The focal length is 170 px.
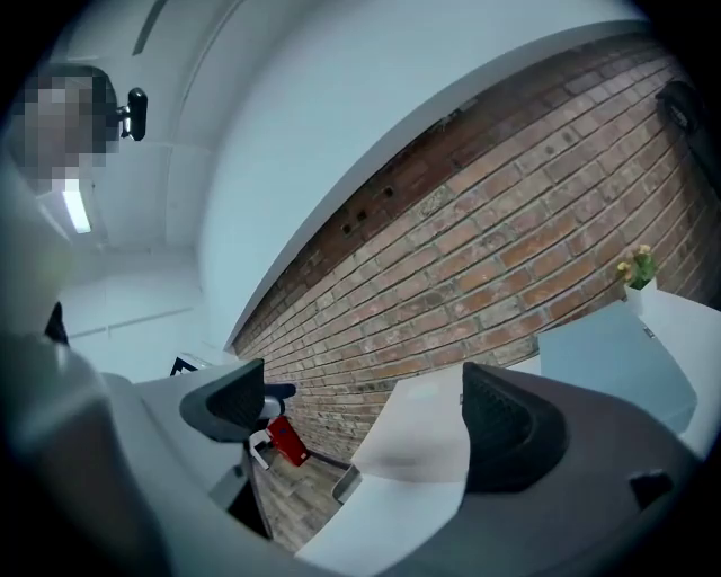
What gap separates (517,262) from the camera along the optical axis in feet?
1.084

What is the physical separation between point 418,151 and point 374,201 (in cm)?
20.6

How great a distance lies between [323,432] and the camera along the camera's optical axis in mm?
967

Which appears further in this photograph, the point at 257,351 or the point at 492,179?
the point at 257,351

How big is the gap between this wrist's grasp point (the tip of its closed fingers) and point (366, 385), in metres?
0.674

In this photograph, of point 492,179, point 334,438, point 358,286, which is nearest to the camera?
point 492,179

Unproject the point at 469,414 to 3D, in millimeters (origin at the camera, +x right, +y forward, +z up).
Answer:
(64, 75, -77)

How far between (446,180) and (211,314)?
8.847 feet

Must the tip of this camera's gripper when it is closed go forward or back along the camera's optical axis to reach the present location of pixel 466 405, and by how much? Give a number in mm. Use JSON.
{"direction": "back", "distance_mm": 28}

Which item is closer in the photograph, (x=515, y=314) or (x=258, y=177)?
(x=515, y=314)

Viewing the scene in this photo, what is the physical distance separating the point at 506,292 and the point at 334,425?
1.137m

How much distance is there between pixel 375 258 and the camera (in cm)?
55.4

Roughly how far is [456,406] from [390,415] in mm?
179

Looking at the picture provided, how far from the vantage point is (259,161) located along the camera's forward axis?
64.1 cm

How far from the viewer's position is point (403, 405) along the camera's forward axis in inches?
15.67

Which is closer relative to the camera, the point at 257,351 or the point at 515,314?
the point at 515,314

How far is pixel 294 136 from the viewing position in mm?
491

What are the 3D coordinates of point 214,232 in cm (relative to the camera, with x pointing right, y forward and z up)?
(-126.1, 117.1, 44.1)

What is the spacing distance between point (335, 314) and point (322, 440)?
113.2 cm

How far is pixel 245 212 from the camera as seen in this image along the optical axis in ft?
2.502

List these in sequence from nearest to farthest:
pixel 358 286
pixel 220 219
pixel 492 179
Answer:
1. pixel 492 179
2. pixel 358 286
3. pixel 220 219

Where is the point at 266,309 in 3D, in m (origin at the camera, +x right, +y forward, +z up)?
(-0.638, 1.062, -0.175)

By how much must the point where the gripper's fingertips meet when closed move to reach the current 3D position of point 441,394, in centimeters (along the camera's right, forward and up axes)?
(20.8, 25.0, -22.5)

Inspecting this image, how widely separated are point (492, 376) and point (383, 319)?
512 mm

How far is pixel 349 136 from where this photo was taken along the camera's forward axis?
37.5 cm

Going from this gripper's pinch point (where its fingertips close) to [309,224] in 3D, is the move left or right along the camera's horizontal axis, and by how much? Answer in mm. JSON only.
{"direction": "left", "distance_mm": 168}

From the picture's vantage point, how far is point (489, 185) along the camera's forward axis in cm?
33.7
